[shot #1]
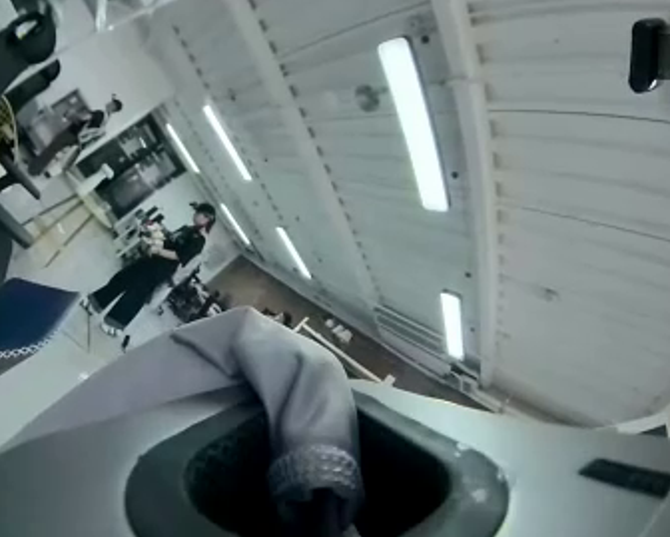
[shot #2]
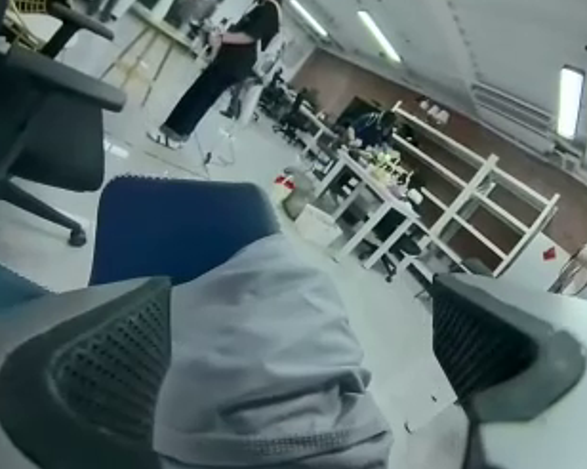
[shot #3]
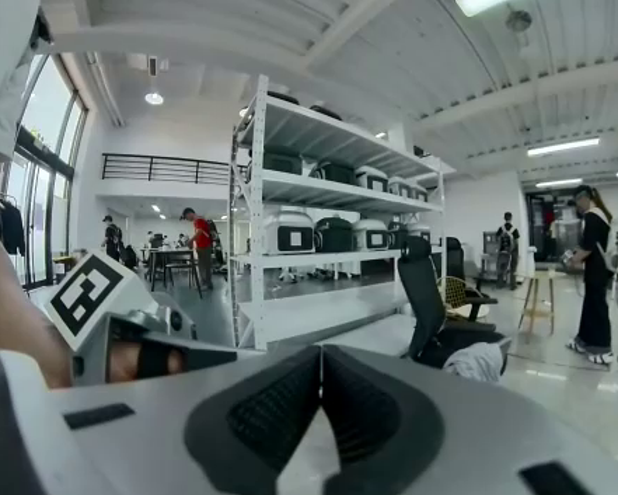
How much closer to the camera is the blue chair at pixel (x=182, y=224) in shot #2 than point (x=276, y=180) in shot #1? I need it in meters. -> 4.07m.
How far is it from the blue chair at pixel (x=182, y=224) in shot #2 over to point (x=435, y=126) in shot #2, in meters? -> 4.82m.
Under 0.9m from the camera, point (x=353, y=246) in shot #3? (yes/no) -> No.
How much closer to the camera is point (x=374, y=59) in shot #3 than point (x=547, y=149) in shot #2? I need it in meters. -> 1.49m.
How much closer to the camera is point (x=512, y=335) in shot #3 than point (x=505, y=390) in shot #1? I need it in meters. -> 2.34m.
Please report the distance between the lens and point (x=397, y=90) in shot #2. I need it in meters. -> 4.23m.
